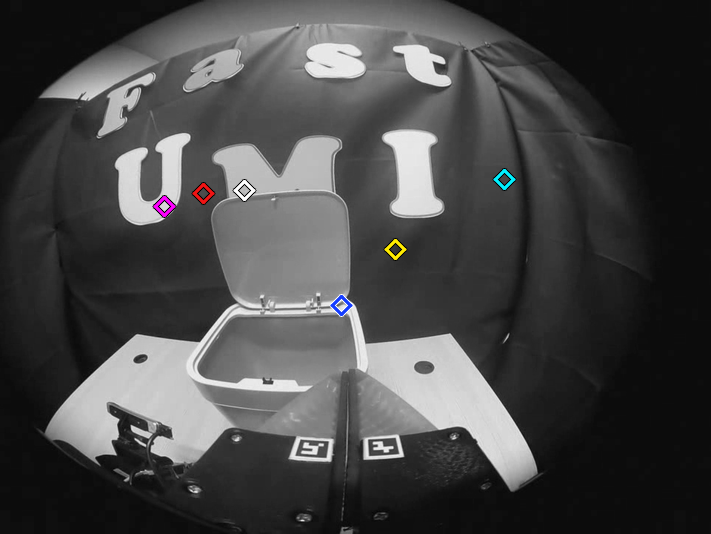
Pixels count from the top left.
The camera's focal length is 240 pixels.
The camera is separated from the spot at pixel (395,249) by 664 mm.
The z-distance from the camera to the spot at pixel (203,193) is 519 mm.
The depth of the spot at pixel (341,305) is 372 mm.
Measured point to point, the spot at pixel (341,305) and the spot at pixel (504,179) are 704 mm apart.
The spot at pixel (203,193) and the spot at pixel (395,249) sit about 572 mm from each other.
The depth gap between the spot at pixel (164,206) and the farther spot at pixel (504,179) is 140 mm.
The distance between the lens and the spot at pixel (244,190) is 545 mm.
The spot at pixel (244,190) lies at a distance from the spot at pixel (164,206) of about 258 mm.
